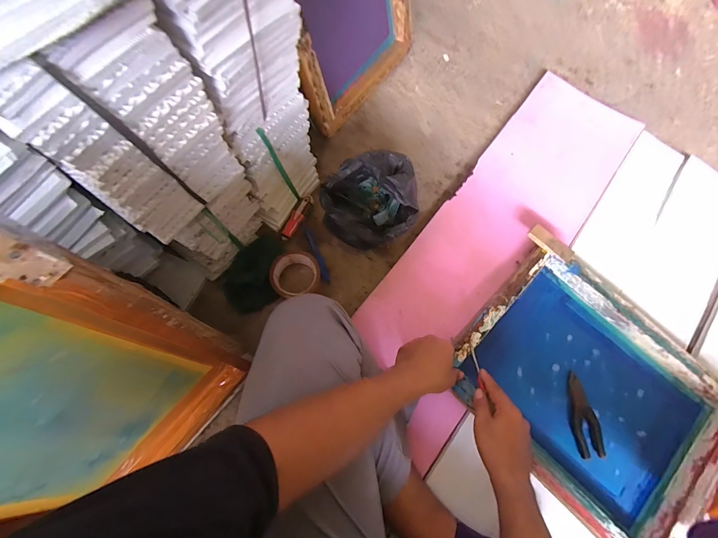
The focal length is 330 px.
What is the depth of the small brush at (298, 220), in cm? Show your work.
Edge pixels: (310, 195), (282, 238)
Physical span across the line of sight ≈ 11.2 cm
Apparent span = √((310 - 282)² + (238 - 195)²) = 51 px
Distance from the camera = focal length × physical span / apparent span = 330 × 11.2 / 51 = 72.5 cm
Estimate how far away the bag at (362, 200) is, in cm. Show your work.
Edge pixels: (368, 151), (368, 250)
Physical span across the line of sight ≈ 19.9 cm
Apparent span = 250 - 151 = 99 px
Distance from the camera = focal length × physical span / apparent span = 330 × 19.9 / 99 = 66.3 cm
